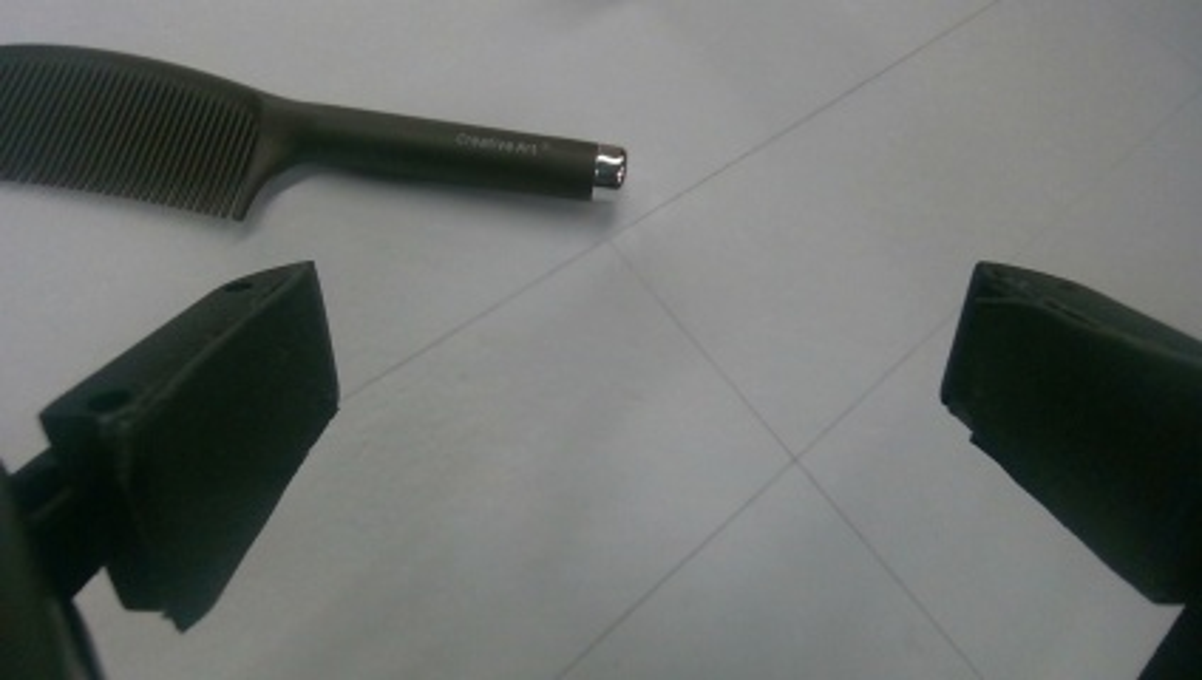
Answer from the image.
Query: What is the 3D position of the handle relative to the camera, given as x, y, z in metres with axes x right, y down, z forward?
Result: -0.077, -0.063, 0.191
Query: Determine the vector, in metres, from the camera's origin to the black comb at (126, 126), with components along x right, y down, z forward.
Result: -0.146, -0.066, 0.187
